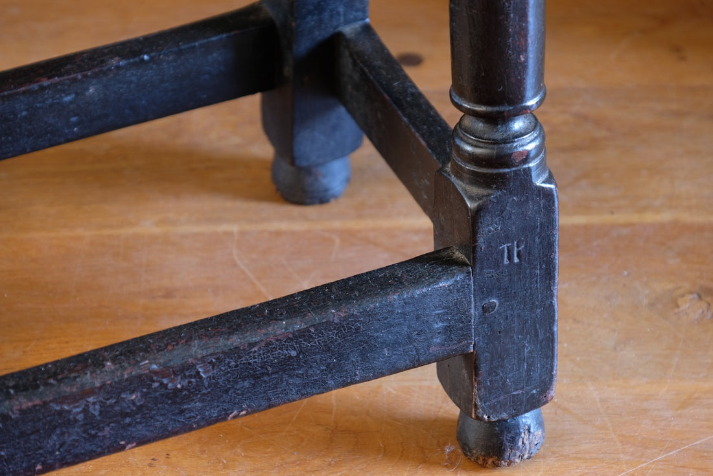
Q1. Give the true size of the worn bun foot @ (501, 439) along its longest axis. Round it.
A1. approx. 4 centimeters

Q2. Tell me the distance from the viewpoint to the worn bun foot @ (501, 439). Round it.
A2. approx. 83 centimeters

